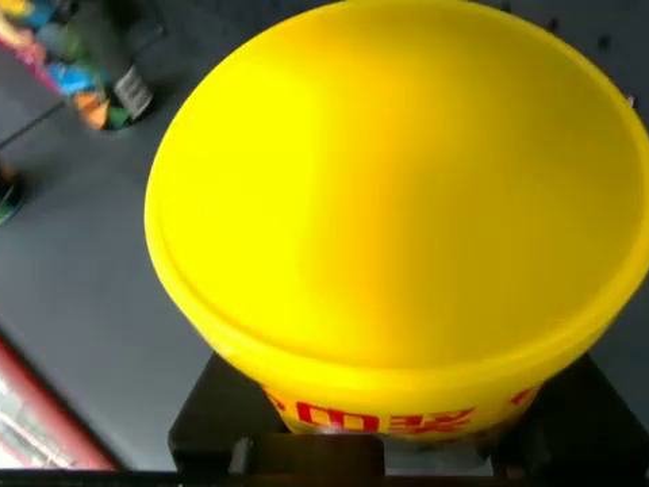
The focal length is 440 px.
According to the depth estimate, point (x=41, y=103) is forty-four centimetres from the camera.
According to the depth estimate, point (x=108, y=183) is thirty-eight centimetres from the camera.
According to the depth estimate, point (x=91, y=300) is thirty-two centimetres from the camera.
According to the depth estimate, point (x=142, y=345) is thirty centimetres from the camera.
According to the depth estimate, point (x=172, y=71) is forty-four centimetres from the camera.
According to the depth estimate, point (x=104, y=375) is twenty-nine centimetres from the camera.
